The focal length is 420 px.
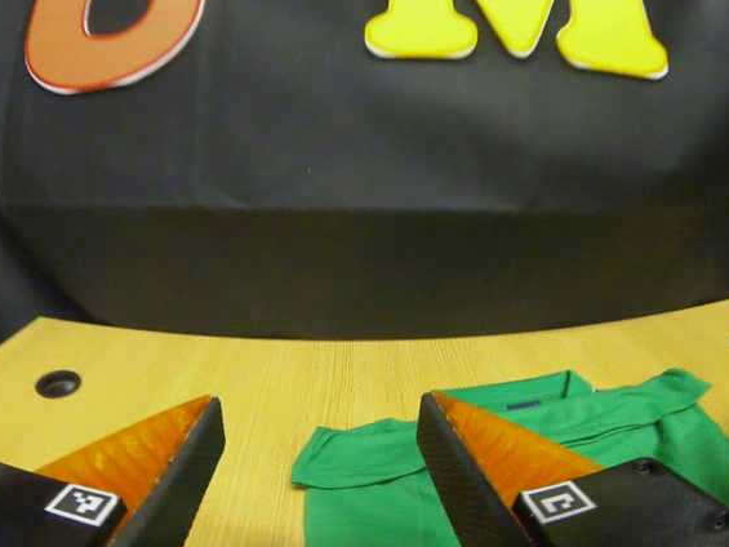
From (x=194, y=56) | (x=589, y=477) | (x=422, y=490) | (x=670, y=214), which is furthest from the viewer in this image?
(x=670, y=214)

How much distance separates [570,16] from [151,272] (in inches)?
21.61

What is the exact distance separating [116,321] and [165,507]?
17.43 inches

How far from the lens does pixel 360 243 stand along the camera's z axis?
0.392 meters

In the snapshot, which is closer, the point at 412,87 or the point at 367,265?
the point at 412,87

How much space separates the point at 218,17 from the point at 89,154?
0.215 metres

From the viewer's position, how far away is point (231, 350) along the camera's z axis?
0.414 meters

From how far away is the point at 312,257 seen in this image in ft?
1.312

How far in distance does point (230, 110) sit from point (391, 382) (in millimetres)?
329

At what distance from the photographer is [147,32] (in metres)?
0.317

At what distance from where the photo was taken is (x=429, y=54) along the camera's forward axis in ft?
1.089

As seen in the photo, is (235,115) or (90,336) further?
(90,336)

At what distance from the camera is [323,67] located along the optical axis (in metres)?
0.337

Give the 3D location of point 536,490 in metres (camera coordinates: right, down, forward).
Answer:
(0.041, 0.059, 0.078)

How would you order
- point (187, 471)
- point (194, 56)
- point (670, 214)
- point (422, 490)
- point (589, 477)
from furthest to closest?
point (670, 214) → point (194, 56) → point (422, 490) → point (187, 471) → point (589, 477)

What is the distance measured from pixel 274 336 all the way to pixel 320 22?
375 millimetres

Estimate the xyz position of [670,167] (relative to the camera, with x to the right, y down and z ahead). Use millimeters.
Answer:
(352, -124, 359)

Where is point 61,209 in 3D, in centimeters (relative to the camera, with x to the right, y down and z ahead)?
(-34.3, -7.5, 37.1)

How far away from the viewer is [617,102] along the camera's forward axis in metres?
0.337

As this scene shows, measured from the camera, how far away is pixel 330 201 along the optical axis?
372mm

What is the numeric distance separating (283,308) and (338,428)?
0.549 ft

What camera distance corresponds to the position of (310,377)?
37.8cm

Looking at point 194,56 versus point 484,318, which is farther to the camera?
point 484,318
